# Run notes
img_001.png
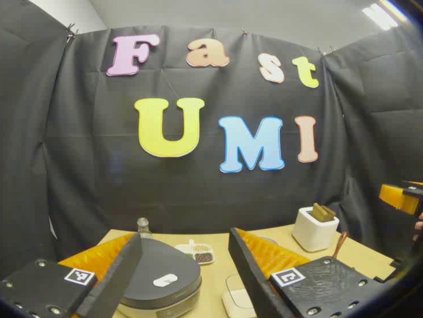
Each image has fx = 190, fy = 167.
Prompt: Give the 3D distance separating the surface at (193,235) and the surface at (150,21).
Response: 1.927 m

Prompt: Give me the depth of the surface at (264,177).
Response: 1.001 m

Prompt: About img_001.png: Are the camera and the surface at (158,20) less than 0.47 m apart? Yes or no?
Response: no

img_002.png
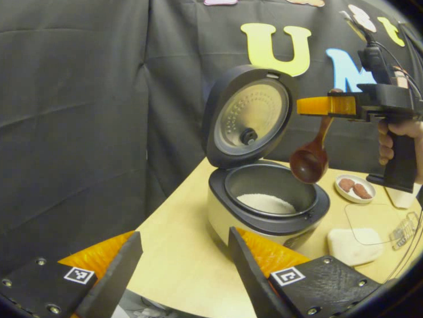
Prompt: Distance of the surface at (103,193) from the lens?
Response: 0.755 m

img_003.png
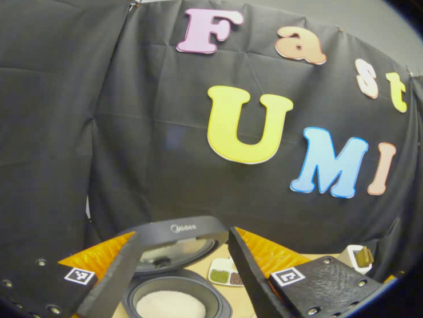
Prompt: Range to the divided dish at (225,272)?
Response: 0.623 m

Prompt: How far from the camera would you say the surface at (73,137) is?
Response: 0.612 m

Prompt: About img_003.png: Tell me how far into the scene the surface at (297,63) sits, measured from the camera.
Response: 0.654 m

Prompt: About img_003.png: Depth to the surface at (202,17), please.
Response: 0.621 m

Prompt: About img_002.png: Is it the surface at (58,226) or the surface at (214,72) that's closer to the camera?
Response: the surface at (58,226)

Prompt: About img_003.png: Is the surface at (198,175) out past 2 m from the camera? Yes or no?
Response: no

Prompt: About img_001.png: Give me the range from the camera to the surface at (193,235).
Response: 0.899 m

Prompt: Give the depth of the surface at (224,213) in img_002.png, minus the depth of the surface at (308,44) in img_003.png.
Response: -0.291 m

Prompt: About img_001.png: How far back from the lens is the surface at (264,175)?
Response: 1.001 m

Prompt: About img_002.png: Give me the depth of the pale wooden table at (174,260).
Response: 0.378 m

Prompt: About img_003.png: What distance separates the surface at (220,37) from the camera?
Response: 0.645 m

